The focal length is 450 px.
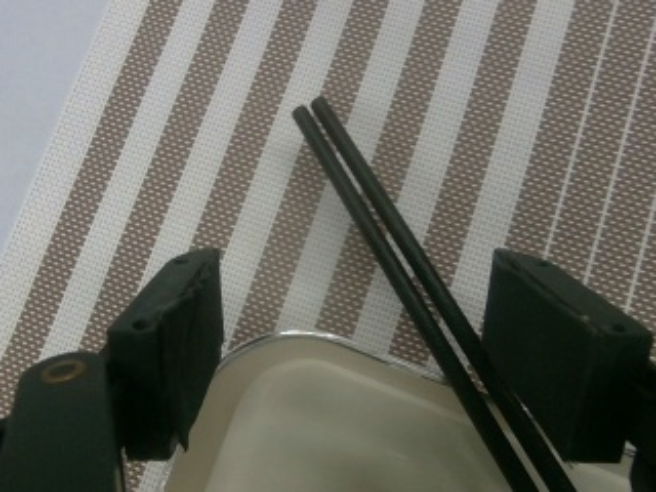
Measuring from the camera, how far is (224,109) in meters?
0.145

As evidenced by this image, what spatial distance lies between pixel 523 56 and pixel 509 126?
0.078ft

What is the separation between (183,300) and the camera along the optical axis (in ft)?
0.239

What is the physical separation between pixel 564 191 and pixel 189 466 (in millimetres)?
136

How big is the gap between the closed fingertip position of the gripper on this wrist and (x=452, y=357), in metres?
0.033

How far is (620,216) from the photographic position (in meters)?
0.134

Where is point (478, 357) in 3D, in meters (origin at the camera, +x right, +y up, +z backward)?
(0.034, -0.025, -0.103)

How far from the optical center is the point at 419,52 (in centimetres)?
14.4

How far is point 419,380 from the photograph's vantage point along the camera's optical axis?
127 mm

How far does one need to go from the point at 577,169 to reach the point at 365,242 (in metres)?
0.067

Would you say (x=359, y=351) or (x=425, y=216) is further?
(x=425, y=216)

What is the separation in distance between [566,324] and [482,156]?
0.079 meters

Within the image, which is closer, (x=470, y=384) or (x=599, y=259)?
(x=470, y=384)

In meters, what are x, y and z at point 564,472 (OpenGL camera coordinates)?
(0.049, -0.047, -0.094)

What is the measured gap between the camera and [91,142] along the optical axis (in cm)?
14.5

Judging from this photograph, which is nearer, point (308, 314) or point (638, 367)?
point (638, 367)

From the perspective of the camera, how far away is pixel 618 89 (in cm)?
13.9

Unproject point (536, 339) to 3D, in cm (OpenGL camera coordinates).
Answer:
(3.6, -1.6, -7.8)

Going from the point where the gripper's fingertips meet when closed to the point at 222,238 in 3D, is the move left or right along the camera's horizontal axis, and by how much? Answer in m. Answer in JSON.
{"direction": "left", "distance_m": 0.038}

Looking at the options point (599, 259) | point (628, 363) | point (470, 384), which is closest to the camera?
point (628, 363)

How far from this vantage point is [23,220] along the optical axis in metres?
0.143

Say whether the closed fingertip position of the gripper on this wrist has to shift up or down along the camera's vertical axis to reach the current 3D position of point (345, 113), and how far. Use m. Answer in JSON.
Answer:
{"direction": "up", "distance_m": 0.049}

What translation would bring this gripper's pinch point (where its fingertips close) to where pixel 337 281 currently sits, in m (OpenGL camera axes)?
(-0.002, -0.004, -0.023)

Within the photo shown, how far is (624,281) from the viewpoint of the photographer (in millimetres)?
131

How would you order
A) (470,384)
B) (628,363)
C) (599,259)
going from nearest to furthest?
(628,363) → (470,384) → (599,259)

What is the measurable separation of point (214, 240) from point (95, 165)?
0.160 feet

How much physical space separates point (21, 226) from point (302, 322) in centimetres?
9.8
